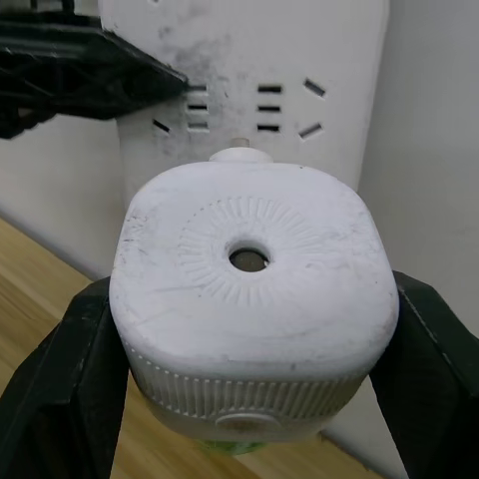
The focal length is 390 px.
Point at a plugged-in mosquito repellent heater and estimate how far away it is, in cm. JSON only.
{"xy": [254, 298], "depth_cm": 7.0}
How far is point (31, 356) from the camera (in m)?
0.066
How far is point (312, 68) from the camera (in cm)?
14.3
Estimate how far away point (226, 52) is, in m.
0.143
